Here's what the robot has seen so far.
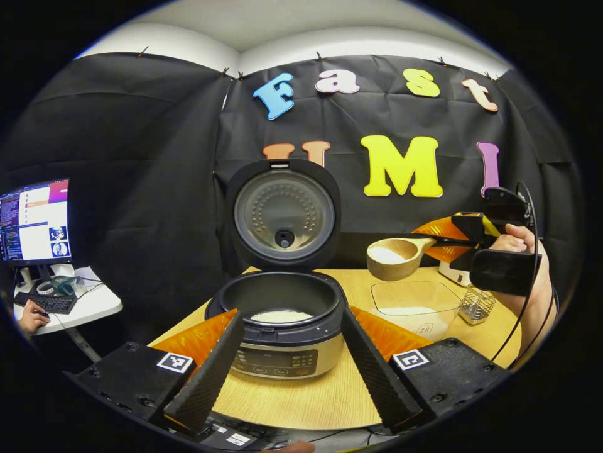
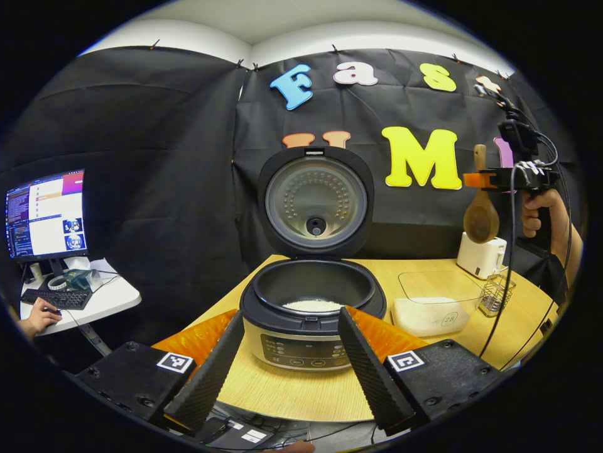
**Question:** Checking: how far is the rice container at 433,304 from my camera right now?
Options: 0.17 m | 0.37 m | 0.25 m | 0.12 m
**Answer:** 0.25 m

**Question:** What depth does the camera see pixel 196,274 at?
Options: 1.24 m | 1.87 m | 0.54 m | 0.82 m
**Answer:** 0.82 m

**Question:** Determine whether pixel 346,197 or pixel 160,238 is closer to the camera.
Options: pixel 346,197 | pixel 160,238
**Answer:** pixel 346,197

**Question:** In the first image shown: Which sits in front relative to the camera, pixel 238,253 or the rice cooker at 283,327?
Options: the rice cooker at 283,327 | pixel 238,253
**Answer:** the rice cooker at 283,327

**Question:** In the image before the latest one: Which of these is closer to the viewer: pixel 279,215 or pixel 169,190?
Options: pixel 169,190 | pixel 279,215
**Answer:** pixel 279,215

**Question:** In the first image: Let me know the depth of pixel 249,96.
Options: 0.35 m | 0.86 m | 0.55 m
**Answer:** 0.86 m

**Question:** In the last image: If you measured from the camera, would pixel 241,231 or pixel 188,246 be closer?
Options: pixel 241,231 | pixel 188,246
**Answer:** pixel 188,246

